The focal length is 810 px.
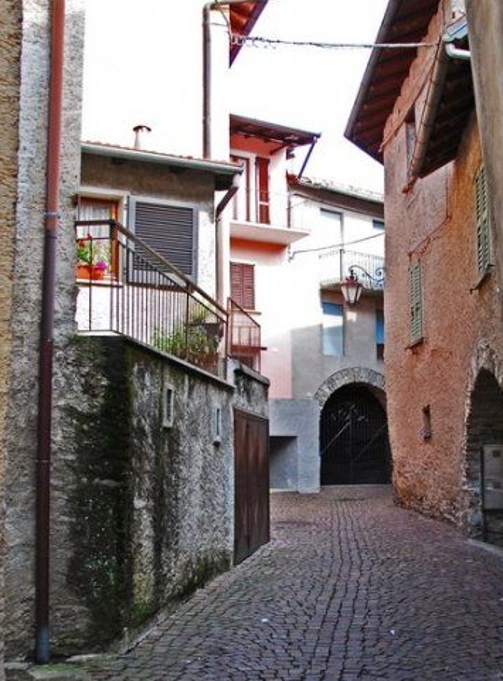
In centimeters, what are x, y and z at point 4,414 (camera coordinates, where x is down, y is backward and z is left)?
(25, -275, 82)

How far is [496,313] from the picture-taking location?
31.4 feet

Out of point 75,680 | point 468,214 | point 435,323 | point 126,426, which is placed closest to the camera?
point 75,680

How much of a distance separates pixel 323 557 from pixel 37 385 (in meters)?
5.34

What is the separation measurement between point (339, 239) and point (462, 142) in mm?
14853

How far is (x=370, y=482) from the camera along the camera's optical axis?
83.0ft

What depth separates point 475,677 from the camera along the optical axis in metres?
4.55

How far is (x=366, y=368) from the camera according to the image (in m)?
24.9

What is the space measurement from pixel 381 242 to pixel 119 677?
23823 millimetres

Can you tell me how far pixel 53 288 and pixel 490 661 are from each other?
153 inches

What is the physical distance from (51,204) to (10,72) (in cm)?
311

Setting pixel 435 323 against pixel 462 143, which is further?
pixel 435 323

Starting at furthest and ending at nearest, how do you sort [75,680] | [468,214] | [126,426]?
[468,214] → [126,426] → [75,680]

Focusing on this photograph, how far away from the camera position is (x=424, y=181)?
48.1 ft

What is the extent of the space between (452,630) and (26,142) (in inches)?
186

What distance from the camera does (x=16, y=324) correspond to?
225 inches

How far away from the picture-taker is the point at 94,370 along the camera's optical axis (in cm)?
575

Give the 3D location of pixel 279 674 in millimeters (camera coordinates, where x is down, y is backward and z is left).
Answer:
(2074, -4829, -170)

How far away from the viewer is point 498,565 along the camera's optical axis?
858 centimetres

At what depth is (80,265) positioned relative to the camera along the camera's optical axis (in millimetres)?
9092

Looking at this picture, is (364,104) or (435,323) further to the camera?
(364,104)

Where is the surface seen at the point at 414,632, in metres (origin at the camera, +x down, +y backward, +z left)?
(2.17, -5.76, -1.21)

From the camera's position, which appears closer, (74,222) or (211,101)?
(74,222)
